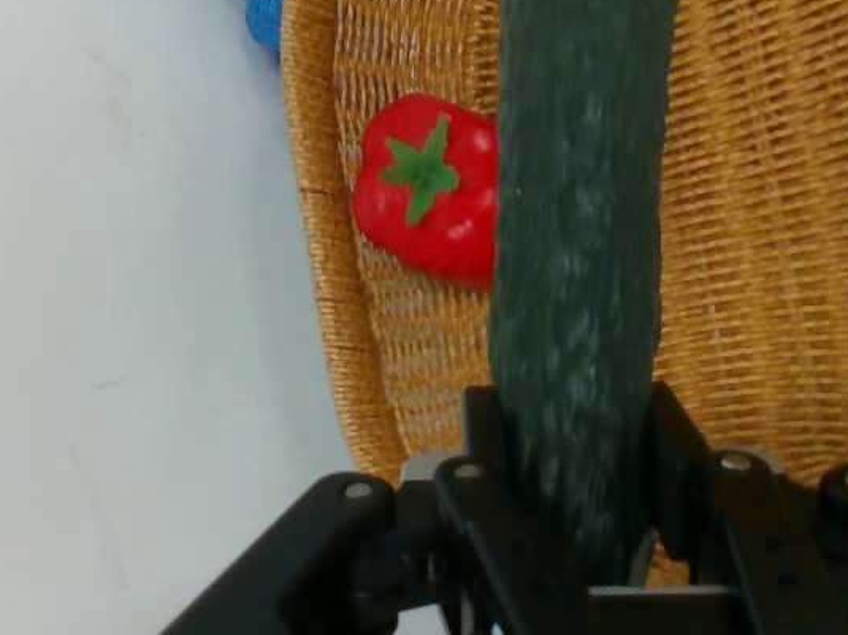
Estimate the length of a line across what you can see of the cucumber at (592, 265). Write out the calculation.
Physical size ≈ 2.9 cm
Endpoints: (497, 262), (660, 268)
Size in the image = √((660 - 497)² + (268 - 262)²) = 163 px
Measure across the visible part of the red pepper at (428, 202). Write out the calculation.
Physical size ≈ 6.4 cm
Endpoints: (417, 267), (446, 102)
Size in the image = √((446 - 417)² + (267 - 102)²) = 168 px
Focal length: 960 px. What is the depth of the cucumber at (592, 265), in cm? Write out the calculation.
Distance = focal length × physical size / size in the image = 960 × 2.9 / 163 = 17.1 cm
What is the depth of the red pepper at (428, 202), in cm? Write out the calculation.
Distance = focal length × physical size / size in the image = 960 × 6.4 / 168 = 36.6 cm
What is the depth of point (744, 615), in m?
0.11
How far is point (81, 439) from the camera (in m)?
0.52
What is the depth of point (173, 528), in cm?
52.0
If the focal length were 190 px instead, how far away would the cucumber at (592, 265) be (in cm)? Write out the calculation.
Distance = focal length × physical size / size in the image = 190 × 2.9 / 163 = 3.4 cm
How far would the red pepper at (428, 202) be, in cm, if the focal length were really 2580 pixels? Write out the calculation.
Distance = focal length × physical size / size in the image = 2580 × 6.4 / 168 = 98.3 cm
